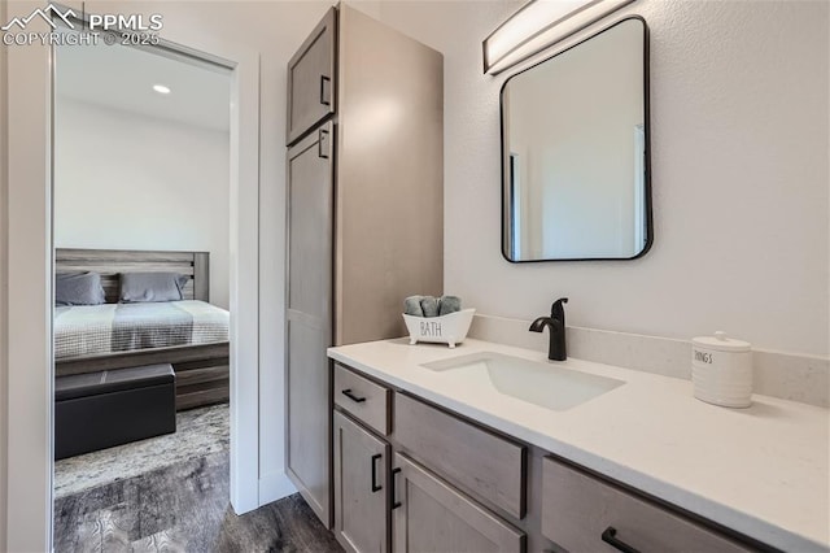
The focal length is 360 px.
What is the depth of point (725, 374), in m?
0.757
